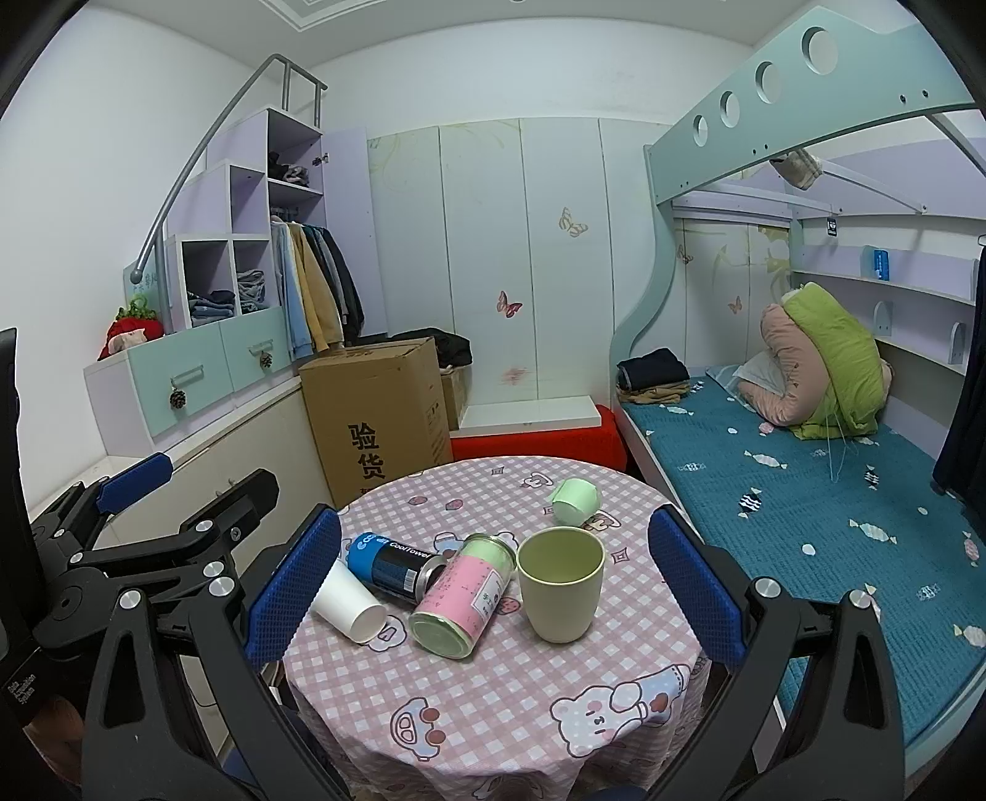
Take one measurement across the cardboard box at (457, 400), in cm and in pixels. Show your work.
Actual size ≈ 25.8 cm
Opposite edges: (455, 367), (460, 423)
Size in pixels = √((460 - 455)² + (423 - 367)²) = 56 px
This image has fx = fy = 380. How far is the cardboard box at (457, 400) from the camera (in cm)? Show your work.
Depth = focal length · actual size / size in pixels = 380 · 25.8 / 56 = 175.1 cm
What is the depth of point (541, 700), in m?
0.260
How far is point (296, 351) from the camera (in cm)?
135.3
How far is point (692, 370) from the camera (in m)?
1.840
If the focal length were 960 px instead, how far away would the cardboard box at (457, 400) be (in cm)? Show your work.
Depth = focal length · actual size / size in pixels = 960 · 25.8 / 56 = 442.3 cm
